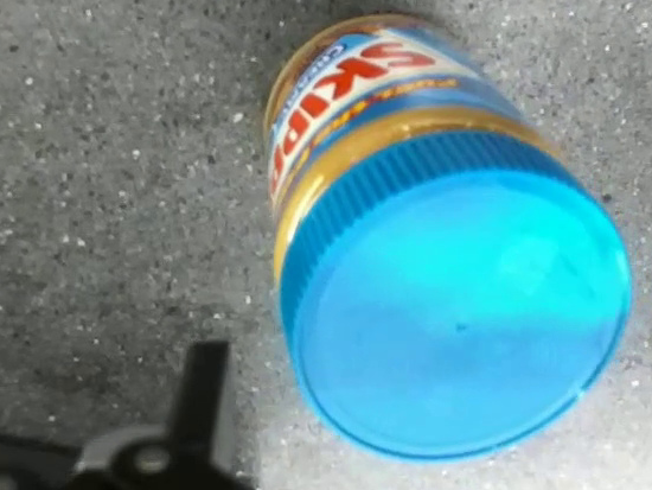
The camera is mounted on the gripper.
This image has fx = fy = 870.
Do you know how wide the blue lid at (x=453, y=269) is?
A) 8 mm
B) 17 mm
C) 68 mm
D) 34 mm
C)
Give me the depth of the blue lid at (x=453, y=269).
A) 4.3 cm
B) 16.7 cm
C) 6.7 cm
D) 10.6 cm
B)
